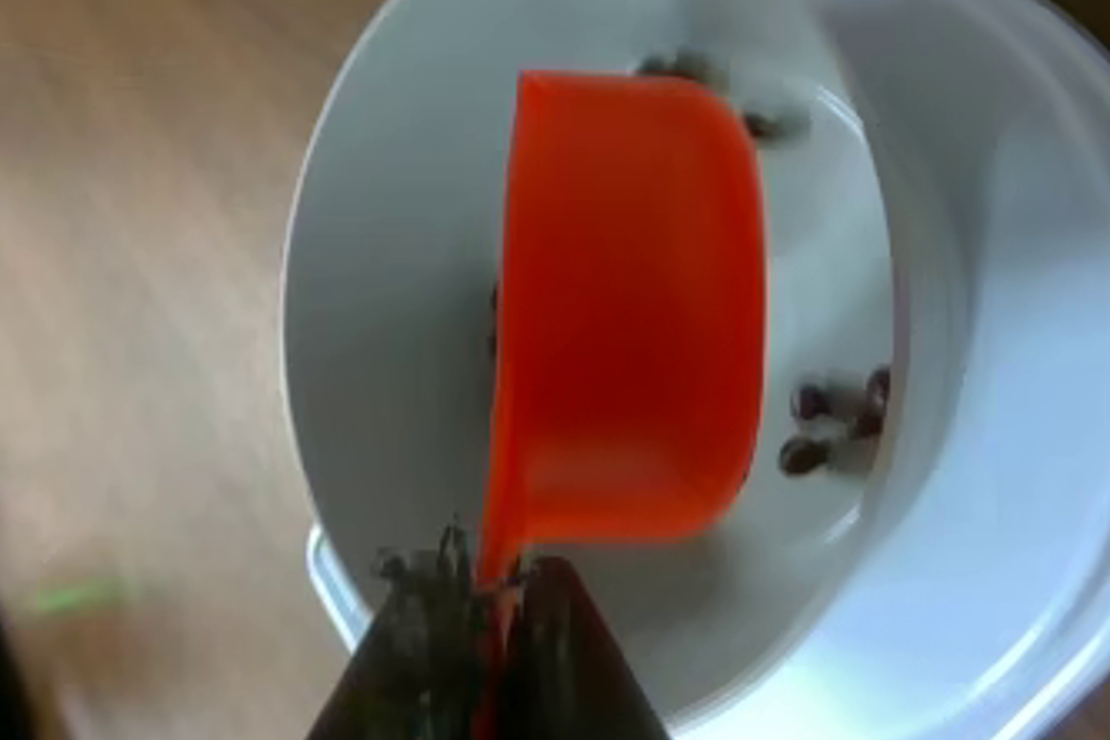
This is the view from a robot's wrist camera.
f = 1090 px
How wide is the scoop where the fingers would close on it (m)? Reply in plain English. Answer: About 0.027 m.
how long the scoop in real life
Give it in m. Reply in plain English. Answer: Around 0.051 m long.
